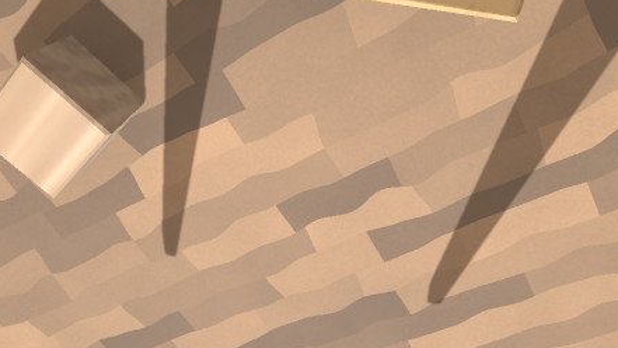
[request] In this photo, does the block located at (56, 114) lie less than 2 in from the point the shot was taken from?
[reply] no
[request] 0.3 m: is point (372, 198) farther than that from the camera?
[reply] no
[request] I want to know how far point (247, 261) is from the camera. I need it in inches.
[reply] ~6.0 in
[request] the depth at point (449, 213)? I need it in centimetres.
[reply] ~14.2 cm
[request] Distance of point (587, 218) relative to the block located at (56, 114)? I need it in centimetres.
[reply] ~13.0 cm
